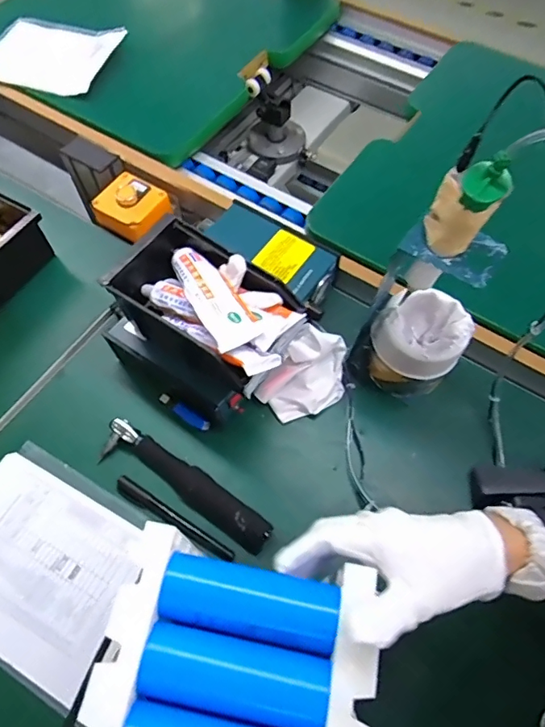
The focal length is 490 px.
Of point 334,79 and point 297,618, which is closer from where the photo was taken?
point 297,618

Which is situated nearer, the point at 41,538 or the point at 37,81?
the point at 41,538

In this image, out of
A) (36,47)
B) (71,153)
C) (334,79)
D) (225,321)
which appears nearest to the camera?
(225,321)

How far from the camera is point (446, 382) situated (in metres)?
0.526

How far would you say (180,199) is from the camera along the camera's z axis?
0.663 metres

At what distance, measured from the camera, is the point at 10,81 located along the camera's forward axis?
0.735m

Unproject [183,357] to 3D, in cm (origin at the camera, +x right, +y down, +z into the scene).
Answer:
(-9.1, -0.6, 50.0)

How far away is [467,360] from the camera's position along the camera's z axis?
55.3cm

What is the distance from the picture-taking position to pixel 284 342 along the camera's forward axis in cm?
46.9

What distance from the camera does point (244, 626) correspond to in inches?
12.10

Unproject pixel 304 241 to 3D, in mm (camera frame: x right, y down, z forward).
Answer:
(37, -142, 565)

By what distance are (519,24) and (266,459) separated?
1.755 m

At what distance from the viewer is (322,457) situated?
519 millimetres

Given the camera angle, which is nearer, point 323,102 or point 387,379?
point 387,379

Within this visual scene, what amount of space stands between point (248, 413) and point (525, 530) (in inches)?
11.52

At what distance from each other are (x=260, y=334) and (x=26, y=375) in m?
0.347

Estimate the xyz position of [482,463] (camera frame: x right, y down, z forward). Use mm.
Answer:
(213, 102, 495)

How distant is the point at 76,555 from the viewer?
0.469m

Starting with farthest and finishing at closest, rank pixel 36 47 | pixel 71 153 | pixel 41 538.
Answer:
1. pixel 36 47
2. pixel 71 153
3. pixel 41 538

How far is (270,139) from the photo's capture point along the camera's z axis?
32.57 inches

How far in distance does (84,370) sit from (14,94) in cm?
47.9

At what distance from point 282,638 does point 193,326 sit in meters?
0.271

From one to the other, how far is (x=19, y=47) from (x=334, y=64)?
51.1 cm
